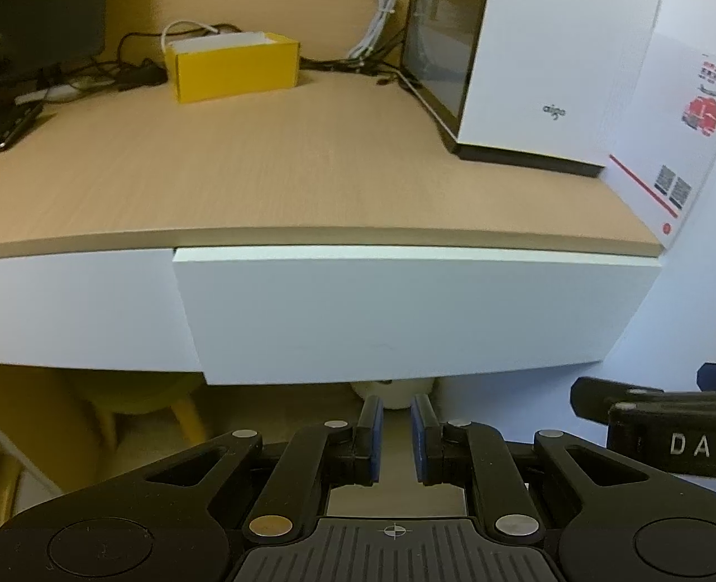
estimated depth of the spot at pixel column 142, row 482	6.6 cm.
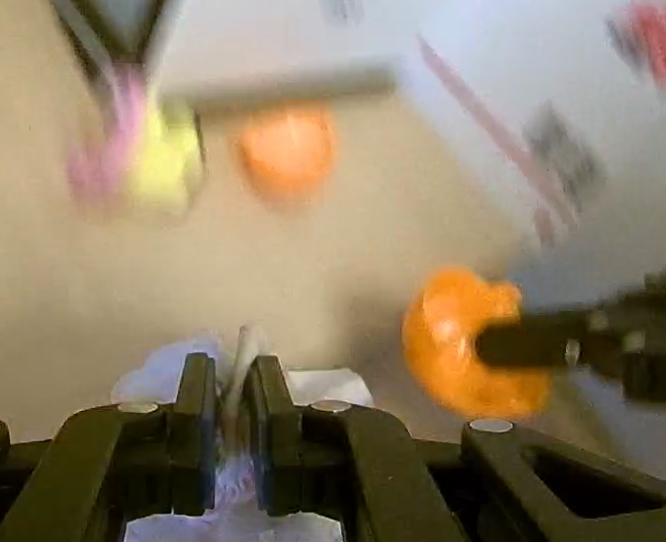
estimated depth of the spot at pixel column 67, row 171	29.6 cm.
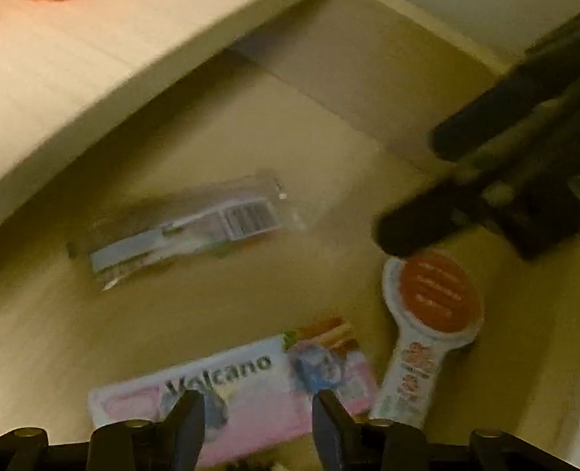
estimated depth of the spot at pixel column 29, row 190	12.5 cm.
